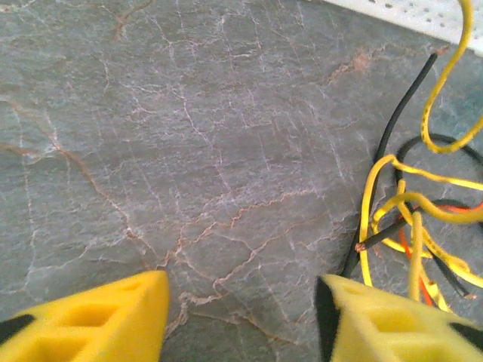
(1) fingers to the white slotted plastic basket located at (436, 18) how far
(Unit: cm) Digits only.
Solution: 18.0
